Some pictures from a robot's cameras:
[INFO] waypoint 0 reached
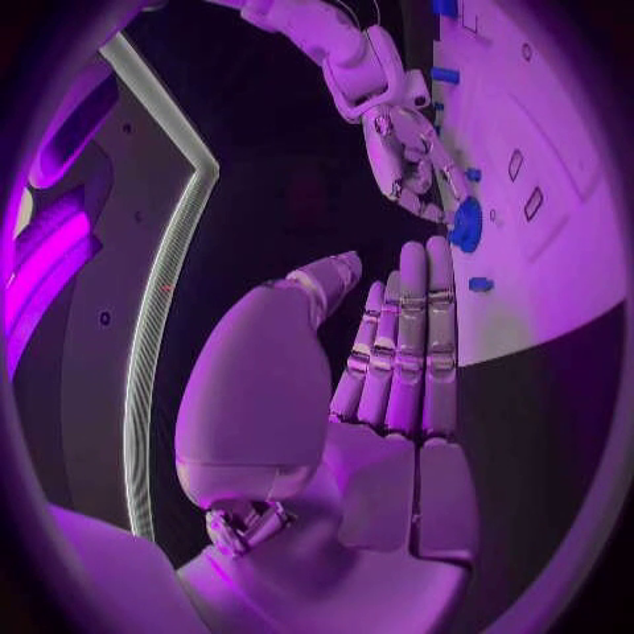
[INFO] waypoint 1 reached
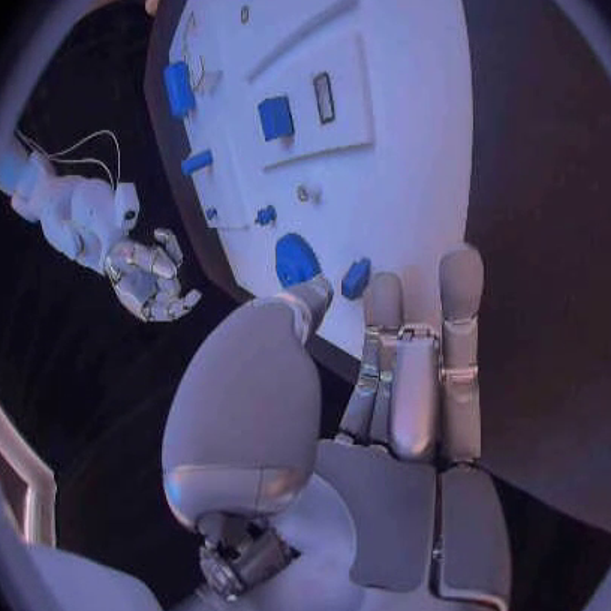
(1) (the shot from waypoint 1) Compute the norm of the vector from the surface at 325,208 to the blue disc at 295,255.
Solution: ~51 mm
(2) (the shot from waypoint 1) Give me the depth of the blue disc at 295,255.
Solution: ~193 mm
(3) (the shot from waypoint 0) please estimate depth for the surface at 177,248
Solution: ~1161 mm
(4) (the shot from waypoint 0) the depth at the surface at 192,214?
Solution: ~1301 mm
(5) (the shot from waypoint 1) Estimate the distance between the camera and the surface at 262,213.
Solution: ~201 mm
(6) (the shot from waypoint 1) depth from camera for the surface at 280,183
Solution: ~177 mm
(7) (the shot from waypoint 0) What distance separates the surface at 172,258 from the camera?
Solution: ~1119 mm
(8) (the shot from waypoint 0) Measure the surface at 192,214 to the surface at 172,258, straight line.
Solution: ~418 mm
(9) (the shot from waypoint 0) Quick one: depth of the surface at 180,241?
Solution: ~1187 mm
